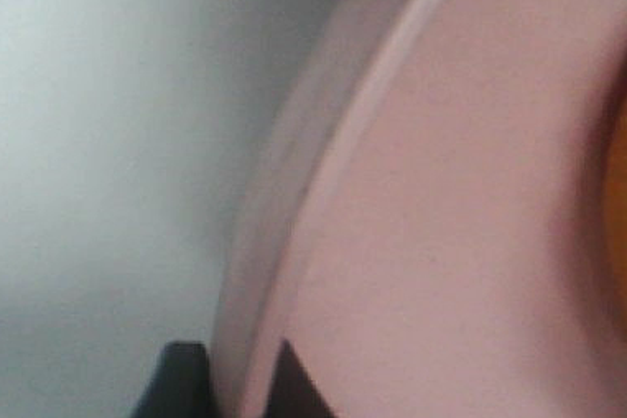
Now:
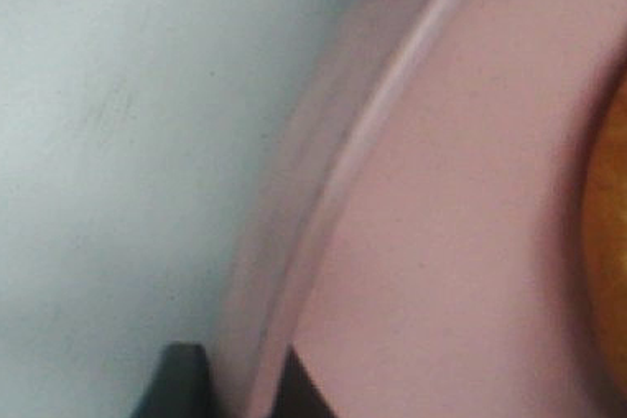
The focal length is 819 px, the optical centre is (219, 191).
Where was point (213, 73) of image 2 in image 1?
hidden
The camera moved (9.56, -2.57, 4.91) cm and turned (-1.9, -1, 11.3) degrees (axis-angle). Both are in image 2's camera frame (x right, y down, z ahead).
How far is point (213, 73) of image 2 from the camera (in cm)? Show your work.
In image 1: hidden, so can't triangulate
Estimated depth ≈ 20.9 cm
